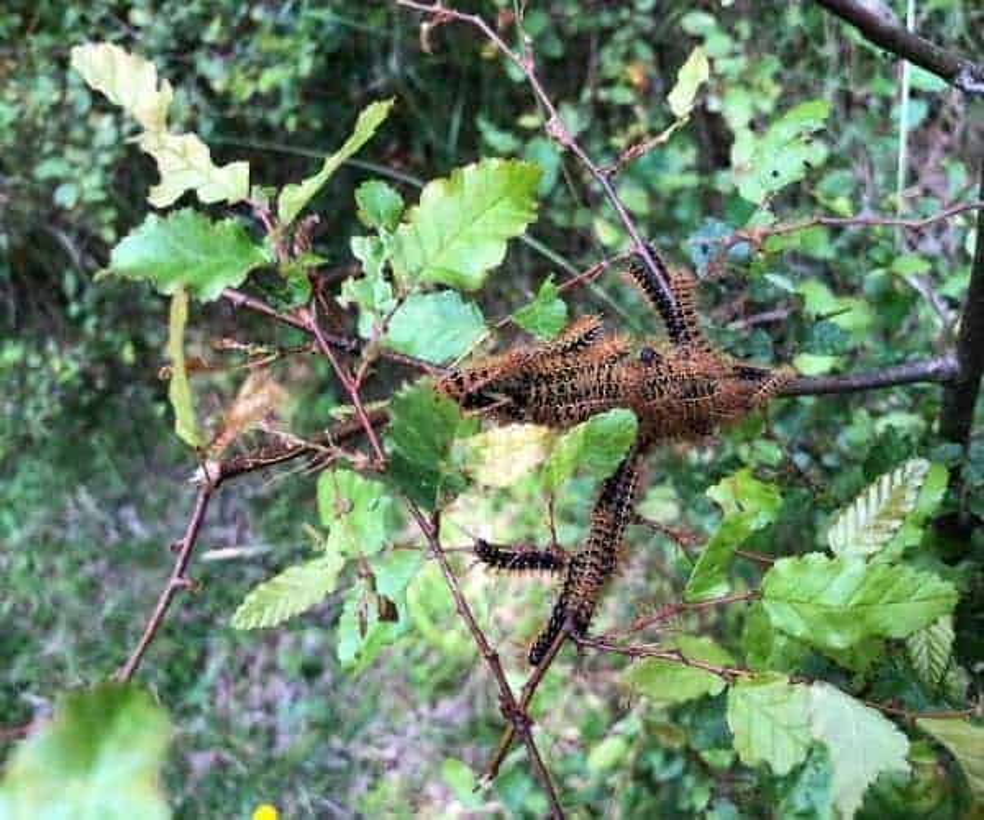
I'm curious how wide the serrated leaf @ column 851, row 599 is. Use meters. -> That'd be about 0.025 meters.
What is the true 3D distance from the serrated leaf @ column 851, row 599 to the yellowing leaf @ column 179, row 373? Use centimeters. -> 20.3 centimeters
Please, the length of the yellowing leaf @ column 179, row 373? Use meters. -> It's about 0.039 meters long.
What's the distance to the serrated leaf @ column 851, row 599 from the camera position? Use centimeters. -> Roughly 43.6 centimeters from the viewpoint.
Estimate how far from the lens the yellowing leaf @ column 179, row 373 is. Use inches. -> Approximately 14.9 inches.
